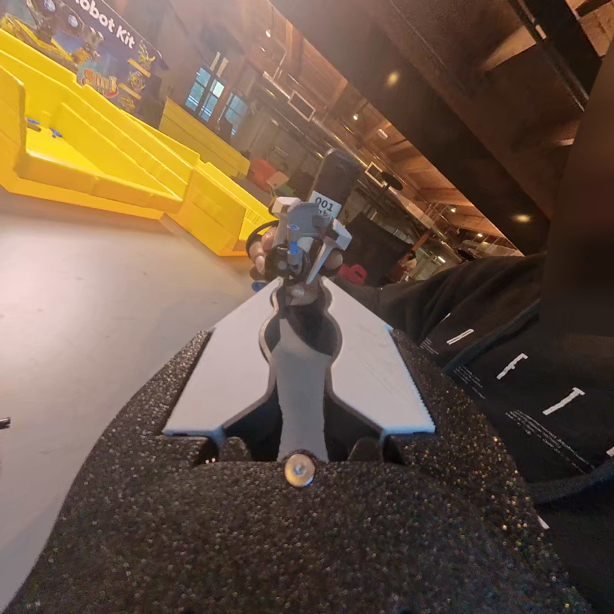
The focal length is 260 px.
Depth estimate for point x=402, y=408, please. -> The depth is 0.07 m.
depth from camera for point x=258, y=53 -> About 4.55 m from the camera.
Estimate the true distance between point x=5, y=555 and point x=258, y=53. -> Just about 6.42 m.
